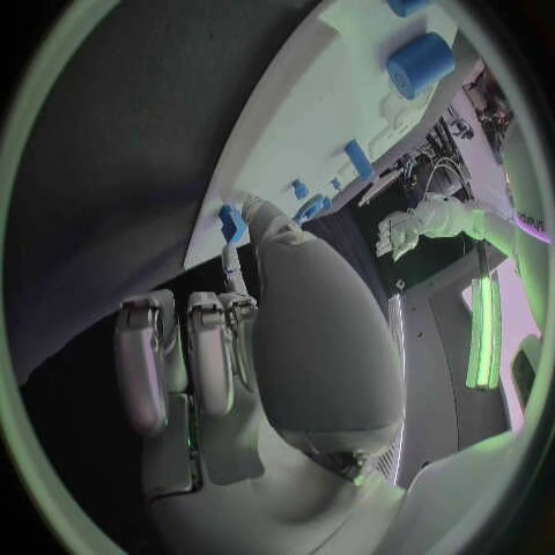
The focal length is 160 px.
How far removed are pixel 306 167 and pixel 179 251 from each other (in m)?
0.151

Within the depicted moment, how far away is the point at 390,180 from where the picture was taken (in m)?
1.171

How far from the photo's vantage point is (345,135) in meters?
0.117

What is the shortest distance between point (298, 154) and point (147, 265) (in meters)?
0.166

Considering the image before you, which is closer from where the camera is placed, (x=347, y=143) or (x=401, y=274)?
(x=347, y=143)

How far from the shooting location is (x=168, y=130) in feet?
0.179

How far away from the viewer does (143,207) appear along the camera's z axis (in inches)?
3.14

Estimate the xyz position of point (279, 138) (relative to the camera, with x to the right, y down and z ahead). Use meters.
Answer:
(0.003, -0.070, 0.083)

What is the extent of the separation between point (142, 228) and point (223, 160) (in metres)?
0.074

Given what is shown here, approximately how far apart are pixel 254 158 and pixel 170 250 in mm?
115

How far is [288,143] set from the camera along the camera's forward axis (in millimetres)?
92

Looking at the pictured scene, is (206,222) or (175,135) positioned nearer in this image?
(175,135)

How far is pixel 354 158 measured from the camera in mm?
135

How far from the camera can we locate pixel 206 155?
0.085m

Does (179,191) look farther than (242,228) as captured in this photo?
No

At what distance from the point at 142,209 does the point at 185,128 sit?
2.12 inches

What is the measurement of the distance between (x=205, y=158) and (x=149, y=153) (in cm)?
3.8

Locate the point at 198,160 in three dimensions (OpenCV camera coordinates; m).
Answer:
(-0.049, -0.061, 0.084)

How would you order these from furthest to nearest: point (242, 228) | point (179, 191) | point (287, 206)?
point (287, 206) > point (242, 228) > point (179, 191)

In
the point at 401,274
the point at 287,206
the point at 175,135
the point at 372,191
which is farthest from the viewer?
the point at 401,274

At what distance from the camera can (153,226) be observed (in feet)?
0.323

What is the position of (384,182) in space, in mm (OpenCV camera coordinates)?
(1101, -762, 1217)

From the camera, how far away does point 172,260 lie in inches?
6.20
